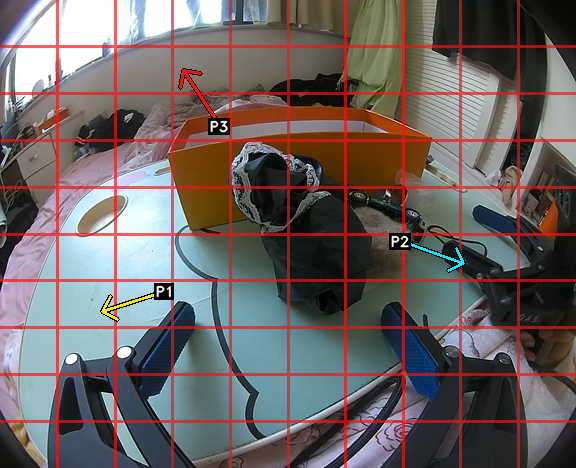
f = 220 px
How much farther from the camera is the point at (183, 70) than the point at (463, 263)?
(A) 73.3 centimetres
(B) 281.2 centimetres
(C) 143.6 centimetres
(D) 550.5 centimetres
(A)
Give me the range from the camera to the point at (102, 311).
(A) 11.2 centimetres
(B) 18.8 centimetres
(A)
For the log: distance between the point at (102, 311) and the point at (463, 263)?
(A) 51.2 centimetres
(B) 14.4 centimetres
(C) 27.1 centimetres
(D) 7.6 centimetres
(C)
